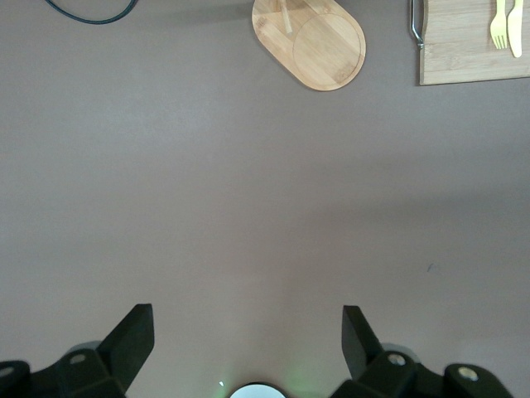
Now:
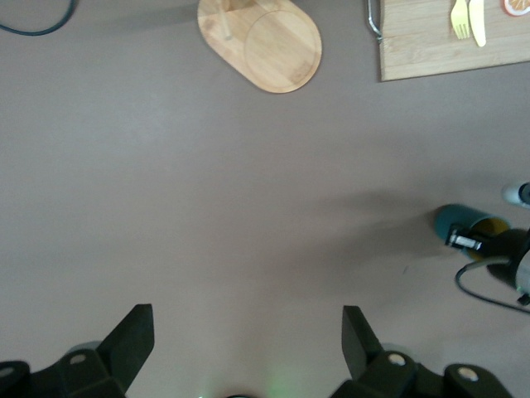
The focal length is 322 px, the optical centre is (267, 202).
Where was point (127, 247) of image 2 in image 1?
[164, 230]
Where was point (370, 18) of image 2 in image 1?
[413, 25]
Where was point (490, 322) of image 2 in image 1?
[509, 325]
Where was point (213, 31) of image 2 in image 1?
[265, 28]
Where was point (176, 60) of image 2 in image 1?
[227, 54]
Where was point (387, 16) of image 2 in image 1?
[430, 24]
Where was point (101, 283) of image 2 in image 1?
[135, 263]
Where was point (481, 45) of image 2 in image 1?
[517, 56]
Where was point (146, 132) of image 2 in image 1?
[192, 120]
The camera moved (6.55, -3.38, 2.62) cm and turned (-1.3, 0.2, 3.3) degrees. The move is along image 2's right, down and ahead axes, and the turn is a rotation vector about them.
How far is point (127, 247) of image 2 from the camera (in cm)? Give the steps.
Match in image 1: (164, 230)
Lens distortion: small
With the camera's turn undone = (164, 230) rotated by (1.3, -0.2, -3.3) degrees = (165, 229)
Parallax in x = 165 - 127 = 38 px
Pixels from centre = 165 - 267 = -102 px
Depth = (focal length · move right - pixels from centre · move ahead) / parallax = (322 · 6.55 - (-102) · 2.62) / 38 = (2109.1 - (-267.24)) / 38 = 2376.34 / 38 = 62.5 cm
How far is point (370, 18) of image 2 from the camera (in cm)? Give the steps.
Match in image 1: (413, 25)
Lens distortion: small
With the camera's turn undone = (413, 25) rotated by (1.3, -0.2, -3.3) degrees = (403, 7)
Parallax in x = 403 - 370 = 33 px
Pixels from centre = 403 - 267 = 136 px
Depth = (focal length · move right - pixels from centre · move ahead) / parallax = (322 · 6.55 - 136 · 2.62) / 33 = (2109.1 - 356.32) / 33 = 1752.78 / 33 = 53.1 cm
